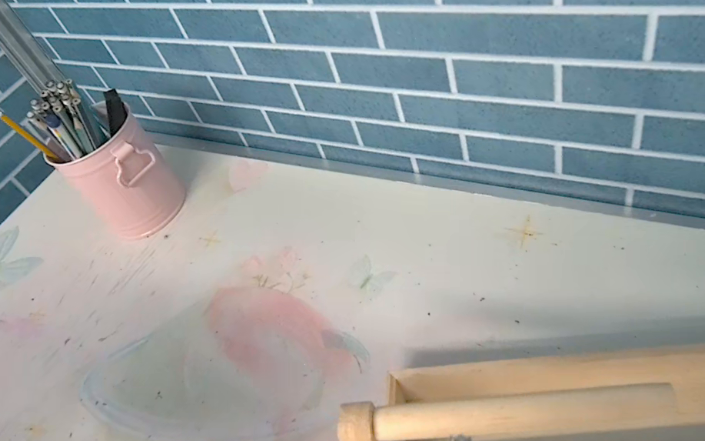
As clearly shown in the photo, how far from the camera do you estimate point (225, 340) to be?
492 millimetres

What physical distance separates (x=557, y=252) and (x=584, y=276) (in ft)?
0.10

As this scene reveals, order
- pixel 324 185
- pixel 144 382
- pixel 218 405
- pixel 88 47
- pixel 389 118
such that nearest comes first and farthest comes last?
pixel 218 405 → pixel 144 382 → pixel 389 118 → pixel 324 185 → pixel 88 47

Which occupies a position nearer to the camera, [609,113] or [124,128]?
[609,113]

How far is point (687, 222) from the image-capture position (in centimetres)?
43.6

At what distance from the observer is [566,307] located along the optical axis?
415 mm

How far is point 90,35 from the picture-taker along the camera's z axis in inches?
26.21

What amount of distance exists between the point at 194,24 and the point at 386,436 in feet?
1.53

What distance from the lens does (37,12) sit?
68.4 centimetres

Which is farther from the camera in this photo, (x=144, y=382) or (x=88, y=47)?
(x=88, y=47)

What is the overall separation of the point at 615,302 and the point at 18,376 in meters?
0.56

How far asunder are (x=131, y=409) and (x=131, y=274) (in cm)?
15.3

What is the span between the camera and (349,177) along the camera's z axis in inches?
22.65

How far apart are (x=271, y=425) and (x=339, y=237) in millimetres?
178

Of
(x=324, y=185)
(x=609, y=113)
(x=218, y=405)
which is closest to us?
(x=609, y=113)

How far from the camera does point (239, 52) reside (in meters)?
0.56

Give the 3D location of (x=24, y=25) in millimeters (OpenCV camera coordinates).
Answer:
(-439, -246, 717)

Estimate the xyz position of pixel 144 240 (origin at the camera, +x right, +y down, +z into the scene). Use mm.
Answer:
(-235, 21, 608)

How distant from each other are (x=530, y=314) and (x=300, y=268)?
0.723ft

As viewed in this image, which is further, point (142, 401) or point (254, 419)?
point (142, 401)

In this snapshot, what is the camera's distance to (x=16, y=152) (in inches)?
30.15

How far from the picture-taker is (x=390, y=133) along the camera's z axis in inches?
21.54

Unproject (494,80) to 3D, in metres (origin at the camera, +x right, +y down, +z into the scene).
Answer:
(0.125, -0.113, 0.438)
